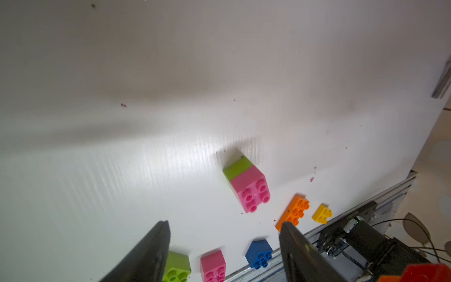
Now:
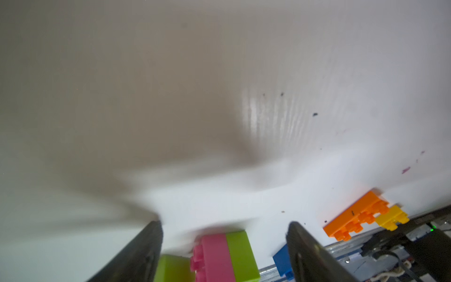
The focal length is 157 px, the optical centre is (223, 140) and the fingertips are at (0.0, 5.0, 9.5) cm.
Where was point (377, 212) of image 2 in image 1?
[304, 209]
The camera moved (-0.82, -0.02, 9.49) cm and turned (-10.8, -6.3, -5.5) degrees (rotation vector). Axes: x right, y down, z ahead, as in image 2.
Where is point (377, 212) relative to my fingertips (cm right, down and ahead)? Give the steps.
Match in image 1: (304, 209)
Lens distortion: small
Without the rotation = (304, 209) rotated by (10.8, 6.3, 5.5) degrees = (315, 187)
Disparity in x = 315 − 377 = -62 px
Pixels from centre = 315 − 223 = 92 px
Depth = (focal length × move right − pixels from centre × move ahead) / disparity = (157 × (-0.82) − 92 × 9.49) / (-62) = (-128.74 − 873.08) / (-62) = -1001.82 / (-62) = 16.2 cm
Right of the camera ≈ 15.9 cm
Down from the camera ≈ 6.9 cm
From the fingertips = (right, down, depth) − fingertips = (15.9, 6.9, 16.2) − (0.0, 5.0, 9.5) = (15.9, 1.9, 6.7) cm
Between the fingers? no
